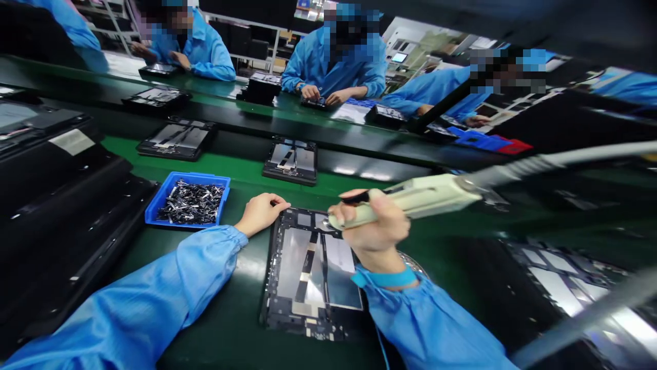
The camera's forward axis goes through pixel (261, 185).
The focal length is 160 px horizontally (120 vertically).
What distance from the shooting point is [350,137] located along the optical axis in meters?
0.934

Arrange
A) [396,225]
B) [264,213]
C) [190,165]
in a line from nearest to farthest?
[396,225] < [264,213] < [190,165]

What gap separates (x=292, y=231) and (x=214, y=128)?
503 millimetres

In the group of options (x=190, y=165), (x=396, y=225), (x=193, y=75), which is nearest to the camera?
(x=396, y=225)

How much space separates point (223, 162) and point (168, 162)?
145mm

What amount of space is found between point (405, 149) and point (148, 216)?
3.799ft

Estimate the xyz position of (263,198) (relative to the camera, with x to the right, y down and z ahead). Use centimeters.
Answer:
(0.4, 3.4, 32.1)

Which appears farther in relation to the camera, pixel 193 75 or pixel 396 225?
pixel 193 75

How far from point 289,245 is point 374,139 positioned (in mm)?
947

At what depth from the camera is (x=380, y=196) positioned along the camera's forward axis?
15.5 centimetres

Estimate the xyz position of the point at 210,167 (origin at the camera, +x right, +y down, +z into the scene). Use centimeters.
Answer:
(-14.3, -6.8, 45.7)

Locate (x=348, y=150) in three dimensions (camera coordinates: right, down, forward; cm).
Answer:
(35.5, -19.0, 66.3)

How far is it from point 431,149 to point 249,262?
1181 millimetres

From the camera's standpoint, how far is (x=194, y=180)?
0.357 m

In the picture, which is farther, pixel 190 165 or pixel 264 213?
pixel 190 165

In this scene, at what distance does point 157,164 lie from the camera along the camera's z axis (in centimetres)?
43.5

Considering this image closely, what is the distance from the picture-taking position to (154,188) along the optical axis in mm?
292

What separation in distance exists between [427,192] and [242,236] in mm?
226

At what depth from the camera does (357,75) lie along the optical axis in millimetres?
923

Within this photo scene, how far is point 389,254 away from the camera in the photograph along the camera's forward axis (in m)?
0.182

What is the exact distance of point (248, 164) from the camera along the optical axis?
500 millimetres

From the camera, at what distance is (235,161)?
50.0 cm
